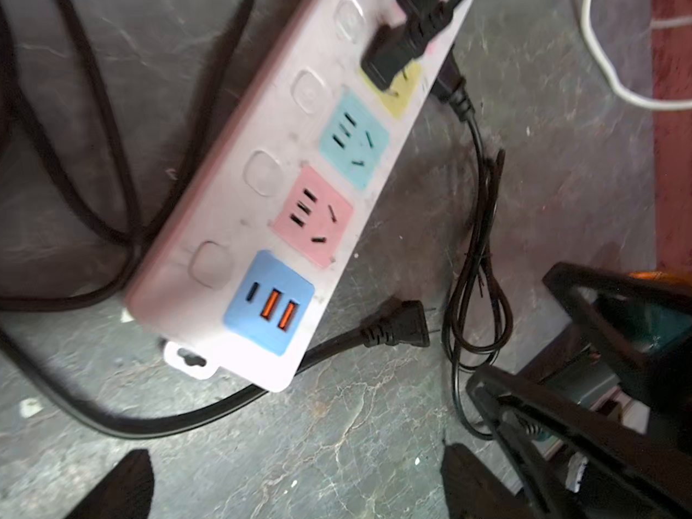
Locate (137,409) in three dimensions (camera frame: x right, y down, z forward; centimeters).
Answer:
(-9.2, 6.2, 15.2)

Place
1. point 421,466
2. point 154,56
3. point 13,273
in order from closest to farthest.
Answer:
point 13,273, point 154,56, point 421,466

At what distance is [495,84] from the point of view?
298 millimetres

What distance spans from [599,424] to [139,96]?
200mm

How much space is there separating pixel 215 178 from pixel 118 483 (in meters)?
0.10

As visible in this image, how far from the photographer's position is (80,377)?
0.452ft

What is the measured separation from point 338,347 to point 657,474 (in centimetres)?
13.7

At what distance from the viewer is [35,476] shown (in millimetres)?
130

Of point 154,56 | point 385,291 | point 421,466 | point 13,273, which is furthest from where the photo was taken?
point 421,466

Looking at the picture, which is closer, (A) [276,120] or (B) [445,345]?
(A) [276,120]

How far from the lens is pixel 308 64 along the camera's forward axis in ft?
0.53

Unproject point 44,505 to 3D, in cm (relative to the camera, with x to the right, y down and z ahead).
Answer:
(-12.0, 9.2, 13.2)

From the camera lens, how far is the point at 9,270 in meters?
0.12

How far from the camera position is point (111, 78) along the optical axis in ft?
0.45

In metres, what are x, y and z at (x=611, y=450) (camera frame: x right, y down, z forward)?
(0.076, 0.052, 0.119)

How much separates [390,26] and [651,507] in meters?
0.20

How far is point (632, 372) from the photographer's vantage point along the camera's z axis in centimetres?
21.3

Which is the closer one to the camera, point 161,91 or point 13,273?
point 13,273

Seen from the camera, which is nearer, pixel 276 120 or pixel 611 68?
pixel 276 120

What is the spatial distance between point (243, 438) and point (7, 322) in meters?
0.12

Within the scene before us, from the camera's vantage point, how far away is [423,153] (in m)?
0.25

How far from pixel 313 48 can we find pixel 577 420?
164mm

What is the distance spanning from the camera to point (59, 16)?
12.6 cm
